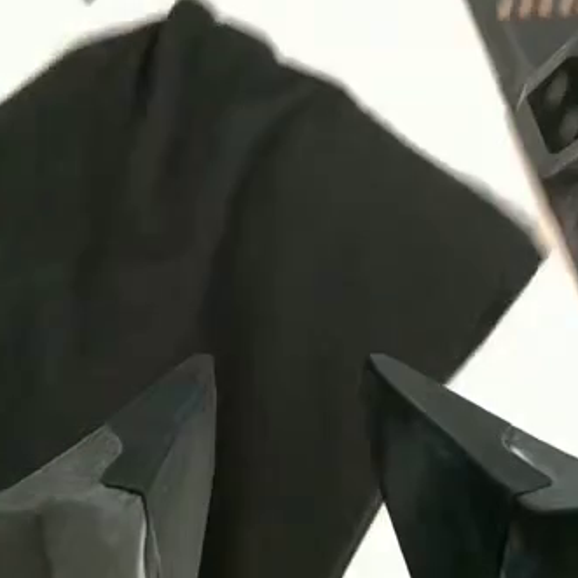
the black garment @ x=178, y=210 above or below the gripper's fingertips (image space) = above
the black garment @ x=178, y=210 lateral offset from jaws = 0.03 meters left
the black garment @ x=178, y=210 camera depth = 0.24 meters
